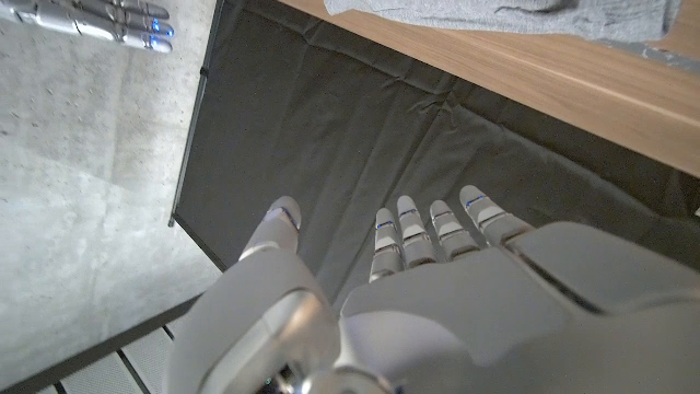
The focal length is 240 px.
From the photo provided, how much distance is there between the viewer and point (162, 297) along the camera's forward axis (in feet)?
4.032

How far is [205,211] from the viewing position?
0.906m

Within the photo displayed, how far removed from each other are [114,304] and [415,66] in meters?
1.502

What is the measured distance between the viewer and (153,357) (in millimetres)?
1056

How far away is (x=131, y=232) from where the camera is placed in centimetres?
100.2

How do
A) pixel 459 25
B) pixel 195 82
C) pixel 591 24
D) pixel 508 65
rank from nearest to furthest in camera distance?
pixel 591 24
pixel 459 25
pixel 508 65
pixel 195 82

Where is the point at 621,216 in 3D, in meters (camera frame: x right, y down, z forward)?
(0.478, 0.012, 0.428)

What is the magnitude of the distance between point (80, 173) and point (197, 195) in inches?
13.29

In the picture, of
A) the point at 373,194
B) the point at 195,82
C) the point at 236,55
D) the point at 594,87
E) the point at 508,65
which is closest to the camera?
the point at 594,87

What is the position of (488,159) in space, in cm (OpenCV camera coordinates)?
(28.5, -9.5, 50.3)

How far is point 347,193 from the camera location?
64.1cm

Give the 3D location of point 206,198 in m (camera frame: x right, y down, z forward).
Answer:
(-0.537, -0.035, 0.899)

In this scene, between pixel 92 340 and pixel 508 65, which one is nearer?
pixel 508 65

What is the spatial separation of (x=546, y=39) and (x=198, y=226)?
1064mm

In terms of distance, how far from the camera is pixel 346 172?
0.638 meters

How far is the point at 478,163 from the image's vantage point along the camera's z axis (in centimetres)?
51.1

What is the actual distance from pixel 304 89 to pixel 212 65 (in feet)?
1.344

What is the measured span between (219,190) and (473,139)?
31.79 inches

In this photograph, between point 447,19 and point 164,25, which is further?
point 164,25

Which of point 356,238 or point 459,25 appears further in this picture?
point 356,238

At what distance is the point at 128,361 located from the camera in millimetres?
1033

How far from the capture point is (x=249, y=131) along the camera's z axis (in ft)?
2.534

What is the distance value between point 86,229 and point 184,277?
0.453 m
